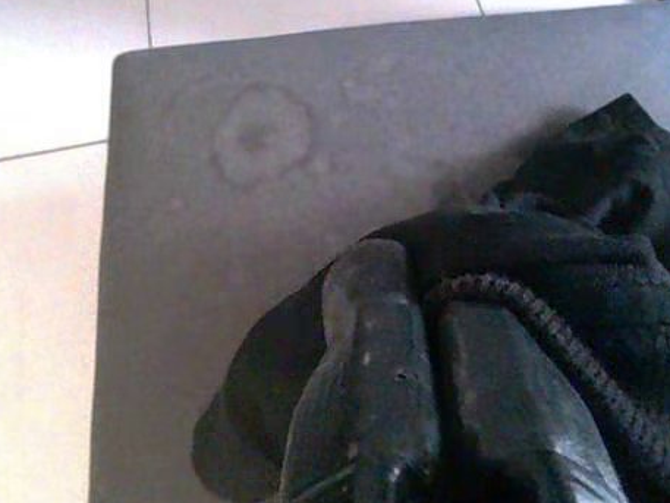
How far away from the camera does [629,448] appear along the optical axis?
0.07 metres

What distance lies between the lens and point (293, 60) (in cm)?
51.6

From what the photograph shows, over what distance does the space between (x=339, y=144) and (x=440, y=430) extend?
16.95 inches

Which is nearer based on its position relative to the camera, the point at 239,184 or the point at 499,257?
the point at 499,257

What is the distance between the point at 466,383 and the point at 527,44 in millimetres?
509

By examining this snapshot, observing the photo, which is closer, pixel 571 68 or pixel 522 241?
pixel 522 241

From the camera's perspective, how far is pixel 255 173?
1.563 ft

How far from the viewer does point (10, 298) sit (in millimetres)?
865

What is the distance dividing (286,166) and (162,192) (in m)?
0.10

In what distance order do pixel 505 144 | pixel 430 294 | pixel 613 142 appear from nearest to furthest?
pixel 430 294 → pixel 613 142 → pixel 505 144

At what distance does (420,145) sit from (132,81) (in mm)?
266

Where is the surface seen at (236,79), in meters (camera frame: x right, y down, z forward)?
(-0.086, -0.149, 0.514)

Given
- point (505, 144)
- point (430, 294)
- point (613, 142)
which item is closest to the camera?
point (430, 294)

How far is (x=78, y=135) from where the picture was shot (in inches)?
36.89

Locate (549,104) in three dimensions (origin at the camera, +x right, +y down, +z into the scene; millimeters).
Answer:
(178, -122, 483)

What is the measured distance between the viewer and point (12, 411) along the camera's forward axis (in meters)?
0.82

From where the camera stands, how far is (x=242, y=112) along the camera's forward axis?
49.9 centimetres

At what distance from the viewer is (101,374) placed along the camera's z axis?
0.45 m

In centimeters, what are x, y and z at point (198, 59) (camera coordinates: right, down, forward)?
(-12.2, -17.2, 53.0)

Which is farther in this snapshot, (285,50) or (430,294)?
(285,50)

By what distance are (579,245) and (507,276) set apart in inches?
0.56

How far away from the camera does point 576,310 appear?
0.282ft

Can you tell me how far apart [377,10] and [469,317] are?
992mm
